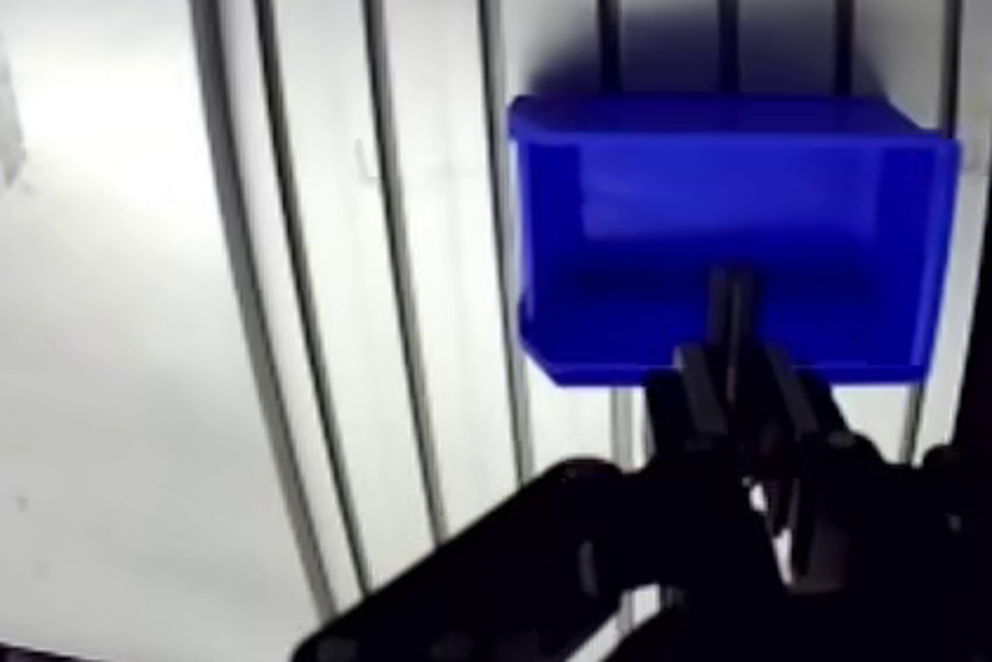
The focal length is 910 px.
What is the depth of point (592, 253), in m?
0.407
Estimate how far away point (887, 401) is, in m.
0.438
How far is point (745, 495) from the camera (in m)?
0.120
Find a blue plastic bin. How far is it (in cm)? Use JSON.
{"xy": [792, 189], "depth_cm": 39.1}
